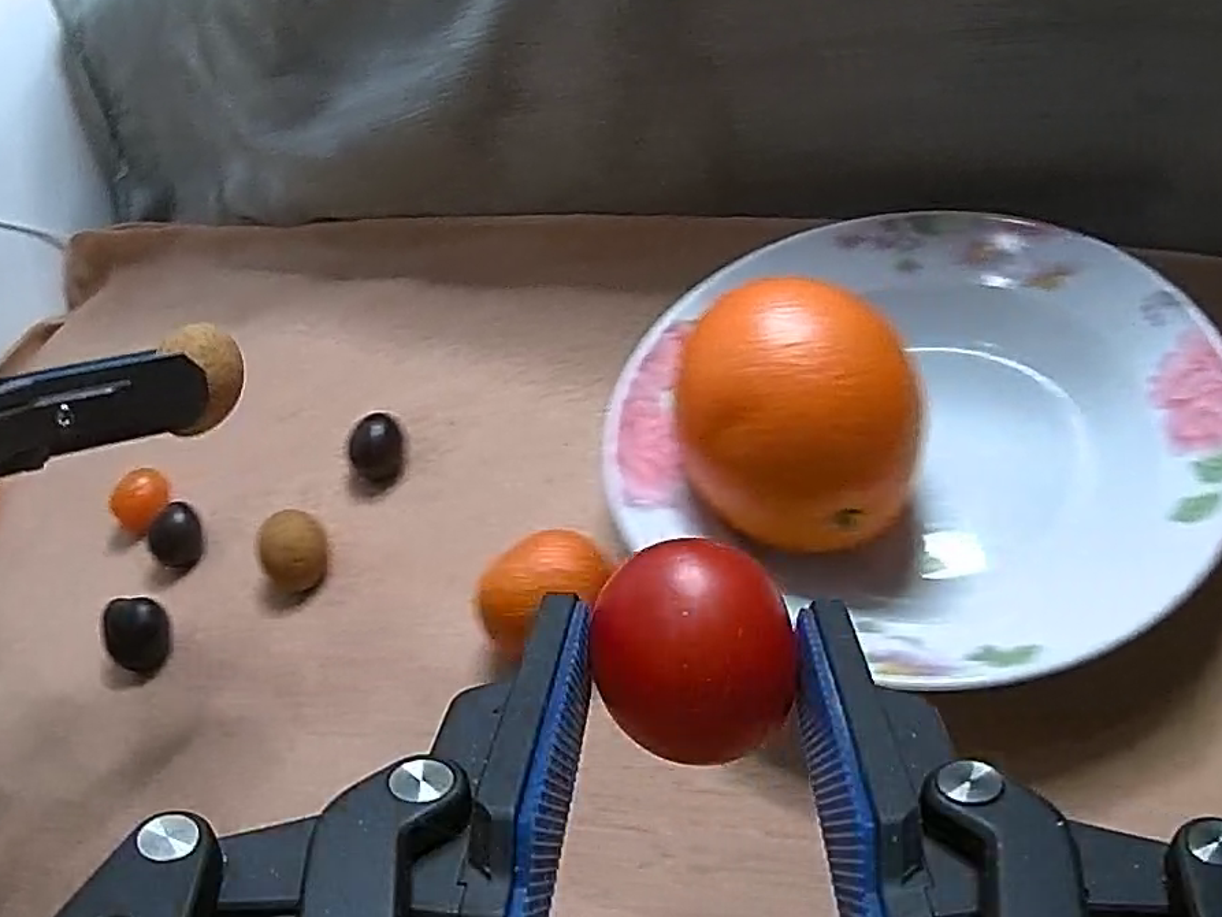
<question>Compared to the big orange @ 795,393, is the flowered plate @ 1091,430 more to the left or to the right in this photo?
a: right
b: left</question>
<answer>a</answer>
<question>To bring the red tomato @ 695,653 to the flowered plate @ 1091,430, is the motion to the right or to the left in the image?
a: left
b: right</question>
<answer>b</answer>
<question>Is the big orange @ 795,393 skinnier than 10 centimeters?
a: Yes
b: No</question>
<answer>a</answer>
<question>Which way in the image, up or down, should the robot move the red tomato @ 695,653 to put it at the big orange @ 795,393?
a: up
b: down</question>
<answer>a</answer>
